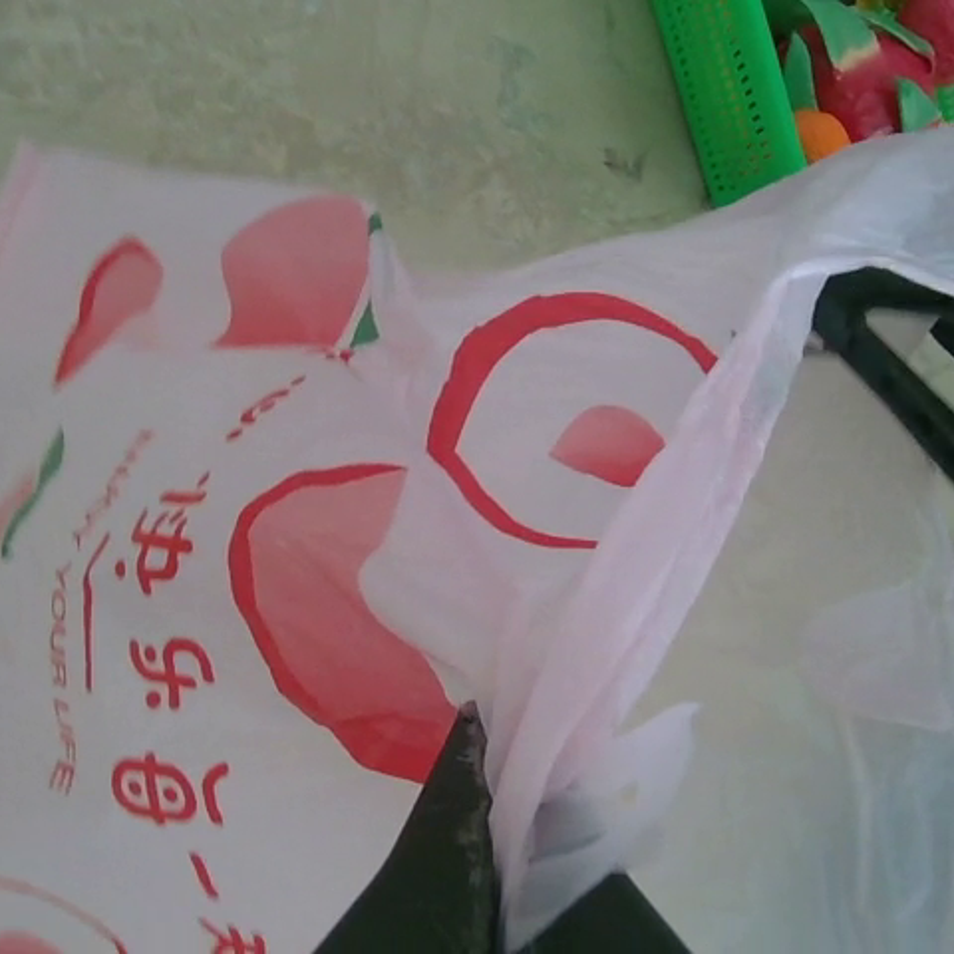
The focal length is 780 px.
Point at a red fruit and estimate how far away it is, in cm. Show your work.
Position in the image: (861, 94)
Opposite edges: (815, 89), (929, 61)
Apparent size = sqrt((929 - 815)**2 + (89 - 61)**2) = 117 px
Actual size ~ 6.9 cm
Distance = focal length * actual size / apparent size = 780 * 6.9 / 117 = 46.0 cm
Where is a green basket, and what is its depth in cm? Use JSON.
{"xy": [720, 44], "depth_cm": 43.3}
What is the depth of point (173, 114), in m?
0.363
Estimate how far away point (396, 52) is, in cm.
41.4
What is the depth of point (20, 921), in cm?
26.5
